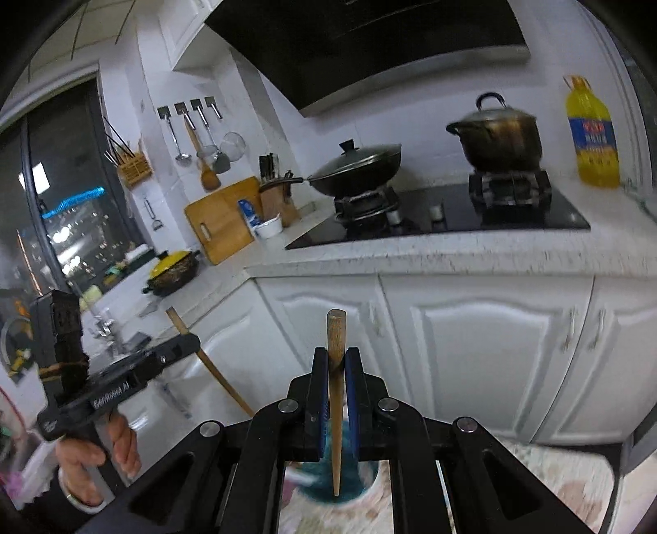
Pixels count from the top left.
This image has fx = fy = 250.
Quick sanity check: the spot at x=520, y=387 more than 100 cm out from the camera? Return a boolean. false
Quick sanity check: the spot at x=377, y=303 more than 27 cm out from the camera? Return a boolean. true
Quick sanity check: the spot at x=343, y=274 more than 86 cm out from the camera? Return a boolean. false
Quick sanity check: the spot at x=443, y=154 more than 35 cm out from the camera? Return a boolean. true
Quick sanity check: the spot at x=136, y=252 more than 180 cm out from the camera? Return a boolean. false
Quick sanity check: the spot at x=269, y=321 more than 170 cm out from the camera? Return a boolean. false
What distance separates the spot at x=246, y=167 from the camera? The depth is 105.6 cm.
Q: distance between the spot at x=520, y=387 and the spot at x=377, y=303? roughly 42.4 cm
